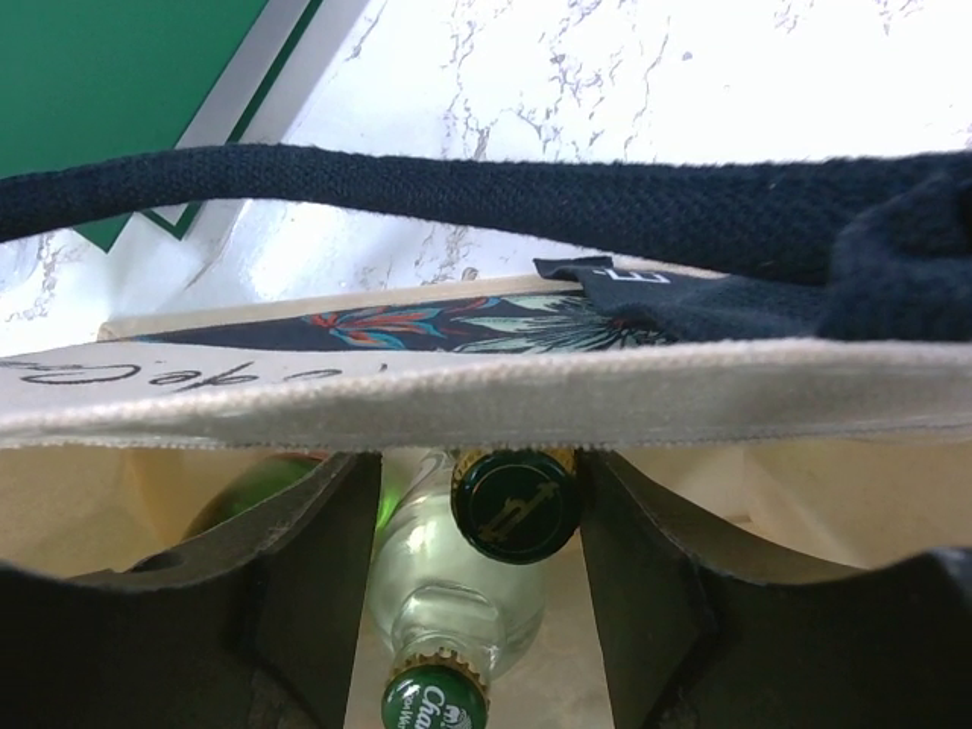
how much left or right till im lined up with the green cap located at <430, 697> Left 1.2 centimeters
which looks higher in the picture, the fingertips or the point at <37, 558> The fingertips
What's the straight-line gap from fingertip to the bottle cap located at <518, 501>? 3.2 centimeters
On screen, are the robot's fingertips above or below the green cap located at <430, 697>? Above
